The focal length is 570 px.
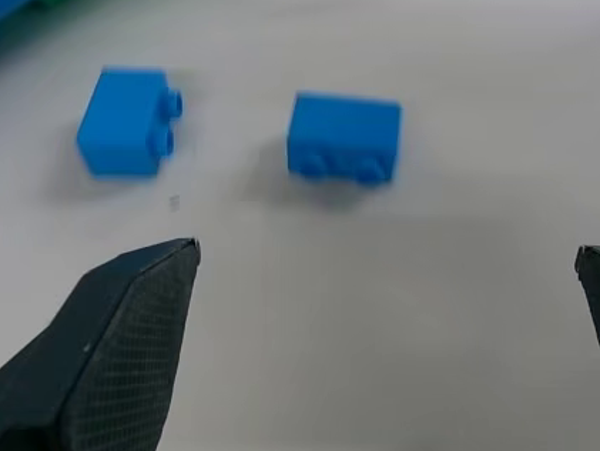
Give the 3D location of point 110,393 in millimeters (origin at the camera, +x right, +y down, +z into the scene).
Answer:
(-22, 20, 68)

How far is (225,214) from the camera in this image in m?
0.162

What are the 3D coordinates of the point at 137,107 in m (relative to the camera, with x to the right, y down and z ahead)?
(-0.047, -0.034, 0.167)

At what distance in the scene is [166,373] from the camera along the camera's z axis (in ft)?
0.285

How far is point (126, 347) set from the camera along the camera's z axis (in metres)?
0.072

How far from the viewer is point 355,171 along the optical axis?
0.529 ft

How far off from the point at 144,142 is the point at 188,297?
7.3 centimetres

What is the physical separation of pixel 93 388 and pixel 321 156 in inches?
4.24

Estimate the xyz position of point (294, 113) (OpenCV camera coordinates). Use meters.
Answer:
(-0.001, -0.032, 0.163)

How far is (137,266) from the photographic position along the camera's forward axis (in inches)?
3.20

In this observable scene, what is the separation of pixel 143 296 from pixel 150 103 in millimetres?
103

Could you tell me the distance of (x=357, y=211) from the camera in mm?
160

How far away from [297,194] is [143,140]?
4.5cm

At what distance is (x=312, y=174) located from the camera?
0.166 m

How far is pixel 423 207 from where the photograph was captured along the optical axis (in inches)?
6.27

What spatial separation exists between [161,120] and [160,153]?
0.035ft

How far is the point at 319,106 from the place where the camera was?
164 millimetres
